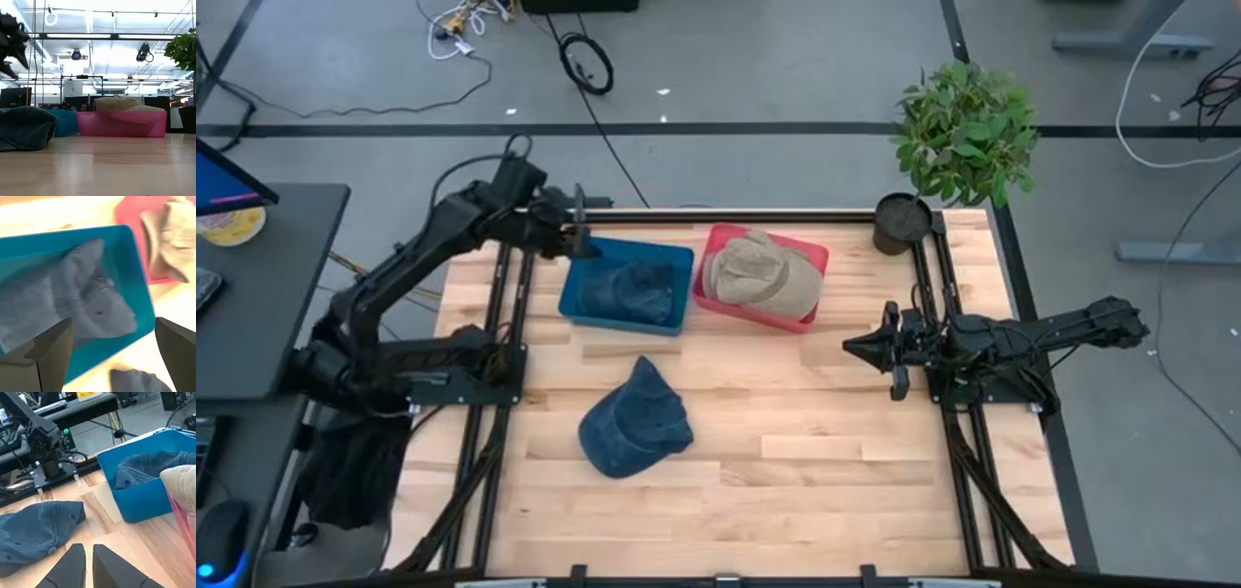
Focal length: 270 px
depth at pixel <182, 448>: 62 centimetres
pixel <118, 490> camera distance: 42 centimetres
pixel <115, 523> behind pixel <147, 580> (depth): 40 centimetres
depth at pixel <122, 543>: 41 centimetres
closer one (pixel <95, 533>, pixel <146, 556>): Pixel <146, 556>
